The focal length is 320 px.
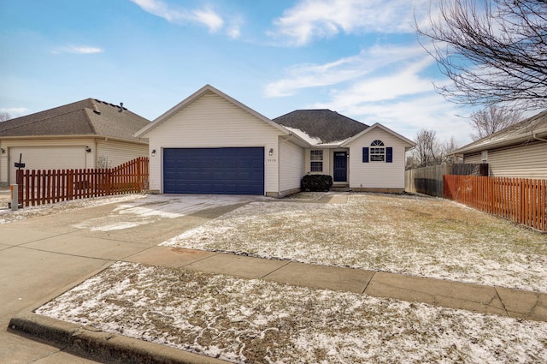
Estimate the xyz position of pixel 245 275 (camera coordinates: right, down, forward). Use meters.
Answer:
(-0.39, 1.30, 4.44)

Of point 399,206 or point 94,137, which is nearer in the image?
point 399,206

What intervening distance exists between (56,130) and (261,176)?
43.2ft

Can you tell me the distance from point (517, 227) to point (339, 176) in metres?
13.7

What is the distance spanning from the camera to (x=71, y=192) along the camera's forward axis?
12.8 metres

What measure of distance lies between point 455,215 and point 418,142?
40.1 metres

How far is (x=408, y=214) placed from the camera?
1020 centimetres

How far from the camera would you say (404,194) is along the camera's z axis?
750 inches

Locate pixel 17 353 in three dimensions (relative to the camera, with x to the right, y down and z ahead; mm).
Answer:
(-2284, 1525, 2850)

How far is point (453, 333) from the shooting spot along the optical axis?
287cm

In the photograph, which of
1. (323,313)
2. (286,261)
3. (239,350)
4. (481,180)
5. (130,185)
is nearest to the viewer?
(239,350)

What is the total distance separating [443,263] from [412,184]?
23.9m

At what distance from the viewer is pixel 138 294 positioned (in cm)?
384

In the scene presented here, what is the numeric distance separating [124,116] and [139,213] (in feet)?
57.2

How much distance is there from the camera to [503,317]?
3.19 meters

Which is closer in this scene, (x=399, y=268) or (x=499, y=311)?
(x=499, y=311)

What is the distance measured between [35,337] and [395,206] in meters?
11.5

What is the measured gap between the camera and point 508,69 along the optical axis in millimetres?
5559

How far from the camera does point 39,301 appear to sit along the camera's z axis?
3.74 m

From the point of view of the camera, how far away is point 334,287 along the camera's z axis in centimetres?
401

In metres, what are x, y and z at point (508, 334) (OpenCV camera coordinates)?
(2.11, 1.36, 2.86)

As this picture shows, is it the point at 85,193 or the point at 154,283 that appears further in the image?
the point at 85,193

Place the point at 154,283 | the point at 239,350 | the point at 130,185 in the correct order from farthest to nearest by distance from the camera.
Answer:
the point at 130,185, the point at 154,283, the point at 239,350
